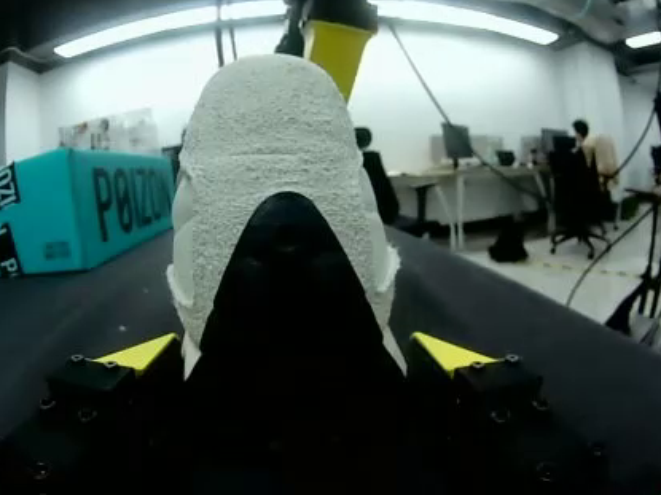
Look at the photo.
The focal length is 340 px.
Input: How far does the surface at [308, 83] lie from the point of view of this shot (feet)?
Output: 0.3 feet
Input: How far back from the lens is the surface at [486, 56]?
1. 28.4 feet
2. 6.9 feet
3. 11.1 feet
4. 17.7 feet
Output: 3.
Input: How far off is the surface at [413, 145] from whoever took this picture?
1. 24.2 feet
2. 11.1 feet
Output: 2.
